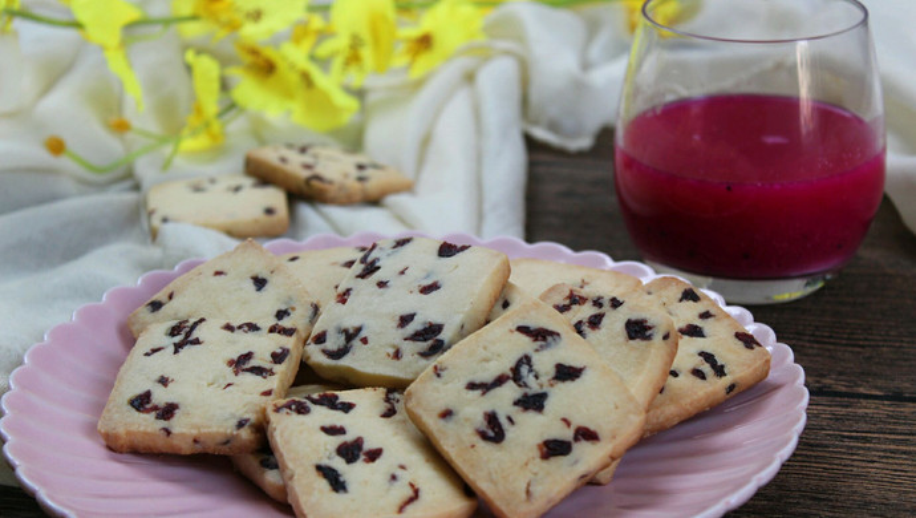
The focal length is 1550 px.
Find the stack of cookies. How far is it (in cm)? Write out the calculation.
Position in the image: (271, 189)
Opposite edges: (146, 210), (401, 173)
Size in pixels = √((401 - 146)² + (210 - 173)²) = 258 px
True size ≈ 9.6 cm
Distance from the camera = focal length · true size / size in pixels = 1550 · 9.6 / 258 = 57.7 cm
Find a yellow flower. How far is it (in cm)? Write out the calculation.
Position in the image: (203, 105)
Opposite edges: (202, 149), (205, 55)
Size in pixels = √((205 - 202)² + (149 - 55)²) = 94 px
True size ≈ 3.7 cm
Distance from the camera = focal length · true size / size in pixels = 1550 · 3.7 / 94 = 61.0 cm
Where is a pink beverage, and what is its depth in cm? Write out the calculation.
Position in the image: (750, 185)
Opposite edges: (615, 182), (883, 185)
Size in pixels = √((883 - 615)² + (185 - 182)²) = 268 px
True size ≈ 8.5 cm
Distance from the camera = focal length · true size / size in pixels = 1550 · 8.5 / 268 = 49.2 cm
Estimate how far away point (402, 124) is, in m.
0.62
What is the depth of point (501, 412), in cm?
39.0
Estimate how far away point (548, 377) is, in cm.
39.7
